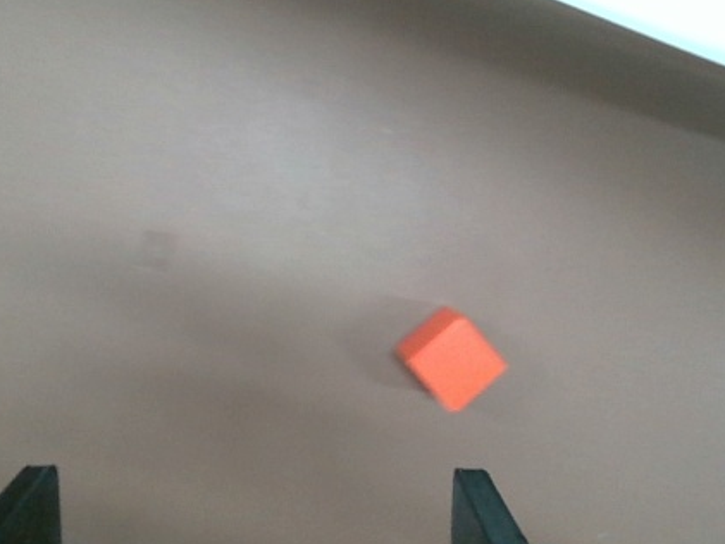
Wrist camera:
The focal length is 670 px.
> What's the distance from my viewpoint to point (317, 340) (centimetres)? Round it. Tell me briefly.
The depth of point (317, 340) is 51 centimetres.
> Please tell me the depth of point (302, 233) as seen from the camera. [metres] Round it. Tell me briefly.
The range from the camera to point (302, 233) is 0.50 metres.
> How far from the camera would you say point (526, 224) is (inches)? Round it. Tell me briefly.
In this image, the depth of point (526, 224) is roughly 21 inches.
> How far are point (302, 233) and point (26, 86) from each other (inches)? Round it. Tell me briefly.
Point (302, 233) and point (26, 86) are 9 inches apart.
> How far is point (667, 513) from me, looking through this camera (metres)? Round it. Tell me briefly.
Looking through the camera, point (667, 513) is about 0.56 metres away.
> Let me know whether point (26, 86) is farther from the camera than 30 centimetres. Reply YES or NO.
YES
